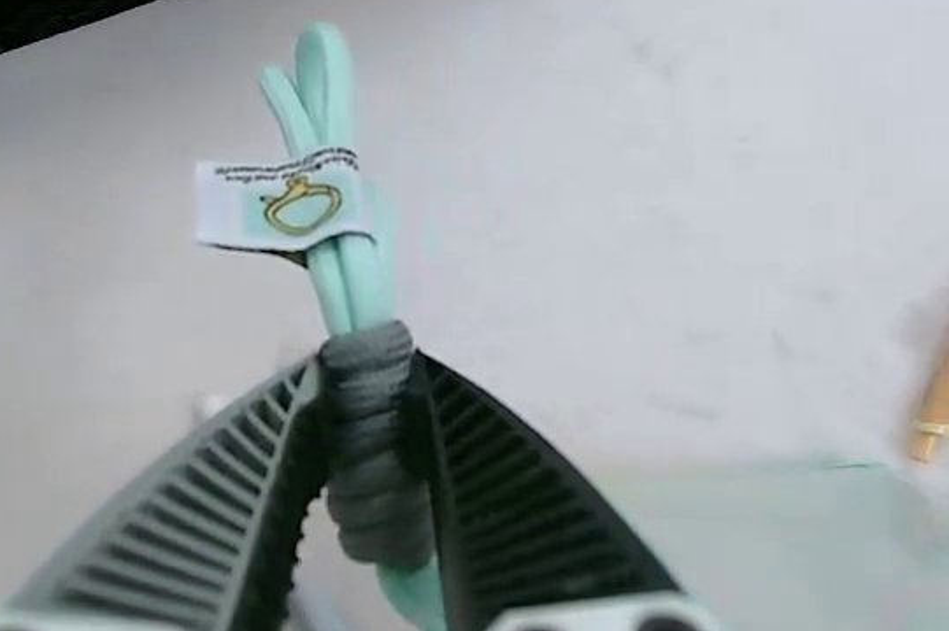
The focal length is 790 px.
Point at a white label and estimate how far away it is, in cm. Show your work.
Location: (304, 202)
Edge pixels: (197, 213), (362, 192)
Size in the image = sqrt((362 - 197)^2 + (213 - 192)^2) = 166 px
Physical size ≈ 2.9 cm
Distance from the camera = focal length * physical size / size in the image = 790 * 2.9 / 166 = 13.8 cm
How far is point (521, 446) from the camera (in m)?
0.109
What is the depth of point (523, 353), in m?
0.324
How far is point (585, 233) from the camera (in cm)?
34.0
